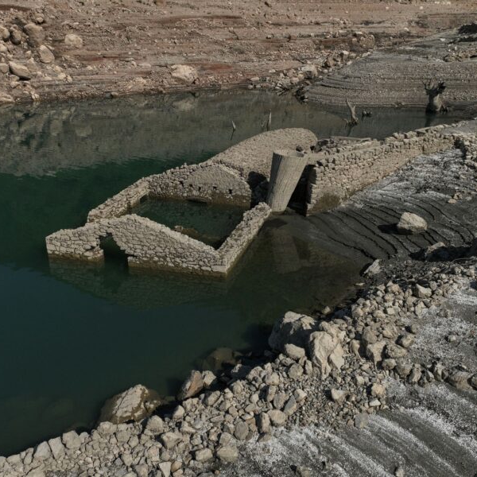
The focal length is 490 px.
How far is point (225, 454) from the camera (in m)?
7.977
